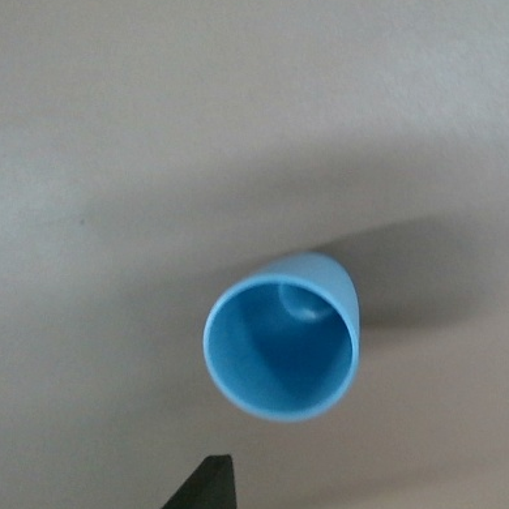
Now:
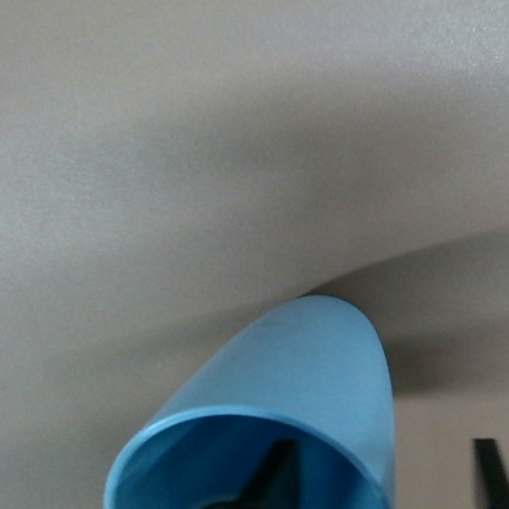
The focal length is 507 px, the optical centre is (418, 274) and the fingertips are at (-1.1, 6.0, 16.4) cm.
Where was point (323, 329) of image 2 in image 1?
[325, 262]
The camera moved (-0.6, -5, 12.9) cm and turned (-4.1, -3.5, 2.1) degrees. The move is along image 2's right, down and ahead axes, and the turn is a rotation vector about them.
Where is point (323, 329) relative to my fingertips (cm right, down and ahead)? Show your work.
Match in image 1: (325, 262)
Lens distortion: small
With the camera's turn undone = (325, 262) rotated by (4.1, 3.5, -2.1) degrees = (355, 229)
Shift in y = 229 − 329 = -100 px
Pixels from centre = 229 − 274 = -45 px
Depth = (focal length × move down − pixels from centre × move ahead) / shift = (507 × (-5) − (-45) × 12.9) / (-100) = (-2535 − (-580.5)) / (-100) = -1954.5 / (-100) = 19.5 cm
Right of the camera = (x − centre x) × depth / focal length = (323 − 418) × 19.5 / 507 = -3.7 cm
Down from the camera = (y − centre y) × depth / focal length = (329 − 274) × 19.5 / 507 = 2.1 cm
From the fingertips = (right, down, depth) − fingertips = (-3.7, 2.1, 19.5) − (-1.1, 6.0, 16.4) = (-2.6, -3.9, 3.1) cm
Between the fingers? no
